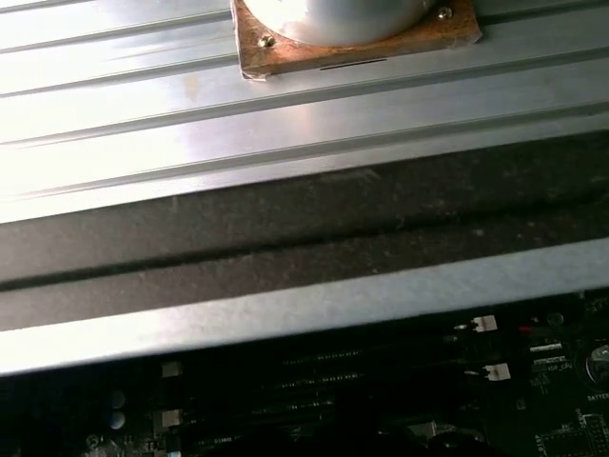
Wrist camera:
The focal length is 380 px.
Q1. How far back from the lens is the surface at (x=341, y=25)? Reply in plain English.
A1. The distance from the camera to the surface at (x=341, y=25) is 0.235 m.

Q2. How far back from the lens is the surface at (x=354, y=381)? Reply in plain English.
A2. The distance from the camera to the surface at (x=354, y=381) is 0.176 m.

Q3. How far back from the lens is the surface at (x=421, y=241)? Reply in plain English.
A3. The distance from the camera to the surface at (x=421, y=241) is 0.044 m.

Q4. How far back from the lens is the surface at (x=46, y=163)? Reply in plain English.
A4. The distance from the camera to the surface at (x=46, y=163) is 0.247 m.

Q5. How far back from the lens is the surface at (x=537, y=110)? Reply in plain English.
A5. The distance from the camera to the surface at (x=537, y=110) is 0.236 m.

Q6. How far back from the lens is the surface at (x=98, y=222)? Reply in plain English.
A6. The distance from the camera to the surface at (x=98, y=222) is 0.045 m.

